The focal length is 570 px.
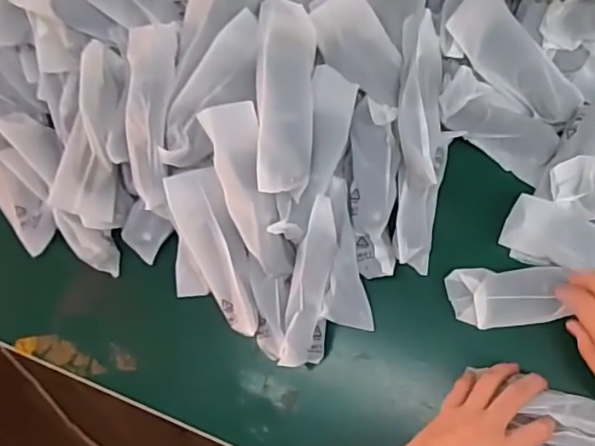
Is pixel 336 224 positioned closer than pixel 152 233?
Yes

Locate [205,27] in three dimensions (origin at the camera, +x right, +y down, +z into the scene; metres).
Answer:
(-0.066, -0.153, 0.528)

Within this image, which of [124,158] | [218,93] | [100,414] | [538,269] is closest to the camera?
[538,269]

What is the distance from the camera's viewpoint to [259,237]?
20.46 inches

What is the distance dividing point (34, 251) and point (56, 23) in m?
0.211

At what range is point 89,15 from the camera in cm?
59.8

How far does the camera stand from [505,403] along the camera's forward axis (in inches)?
16.52

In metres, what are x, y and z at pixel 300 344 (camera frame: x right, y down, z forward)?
(0.005, 0.110, 0.514)

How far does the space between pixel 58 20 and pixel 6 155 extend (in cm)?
14.4

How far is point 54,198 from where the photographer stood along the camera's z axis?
61.6 cm

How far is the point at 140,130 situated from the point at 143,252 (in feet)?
0.385

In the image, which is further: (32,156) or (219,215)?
(32,156)

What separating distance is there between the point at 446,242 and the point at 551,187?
0.110 metres

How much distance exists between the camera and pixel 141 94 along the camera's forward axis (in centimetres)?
56.0

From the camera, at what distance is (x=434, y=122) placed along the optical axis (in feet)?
1.674

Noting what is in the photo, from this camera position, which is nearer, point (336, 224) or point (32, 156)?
point (336, 224)

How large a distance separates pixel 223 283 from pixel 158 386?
0.129 meters

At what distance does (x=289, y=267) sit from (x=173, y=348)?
14.7 centimetres

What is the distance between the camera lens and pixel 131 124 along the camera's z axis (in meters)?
0.569

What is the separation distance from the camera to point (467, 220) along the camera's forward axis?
537 mm

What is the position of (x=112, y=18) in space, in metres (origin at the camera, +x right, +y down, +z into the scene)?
(-0.150, -0.172, 0.590)

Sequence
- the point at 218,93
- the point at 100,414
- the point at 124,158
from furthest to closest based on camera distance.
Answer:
the point at 100,414, the point at 124,158, the point at 218,93

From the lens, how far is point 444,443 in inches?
16.01
